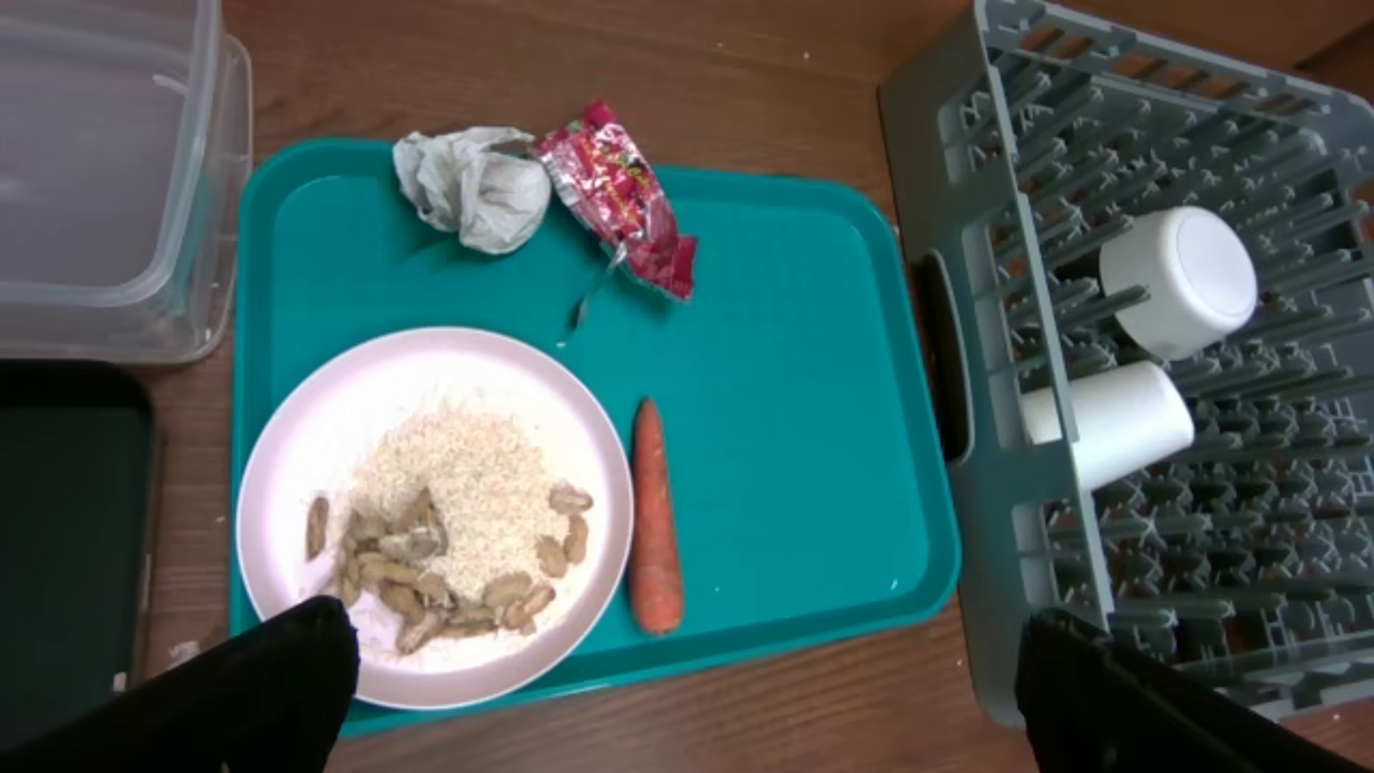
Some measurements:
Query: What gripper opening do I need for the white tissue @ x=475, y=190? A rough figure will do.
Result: 77 mm
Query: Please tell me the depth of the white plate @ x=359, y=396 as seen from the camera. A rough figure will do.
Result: 351 mm
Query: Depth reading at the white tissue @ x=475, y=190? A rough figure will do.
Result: 358 mm
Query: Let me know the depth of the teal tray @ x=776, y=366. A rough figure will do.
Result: 461 mm
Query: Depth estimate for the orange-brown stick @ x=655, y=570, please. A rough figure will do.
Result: 372 mm
